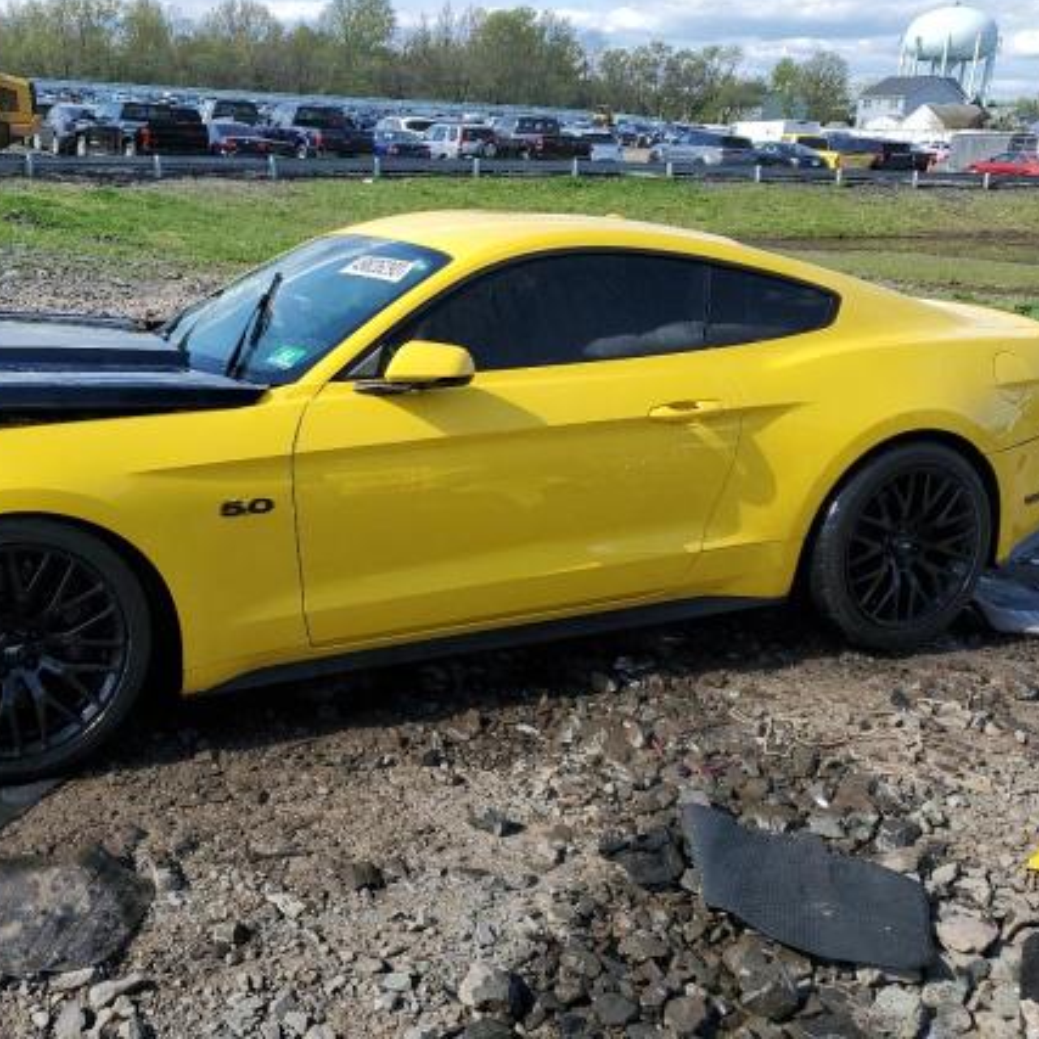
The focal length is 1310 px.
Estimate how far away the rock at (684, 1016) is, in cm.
291.6
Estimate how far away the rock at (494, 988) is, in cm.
293.9
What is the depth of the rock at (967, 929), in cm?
323.0
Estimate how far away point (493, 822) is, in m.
3.629
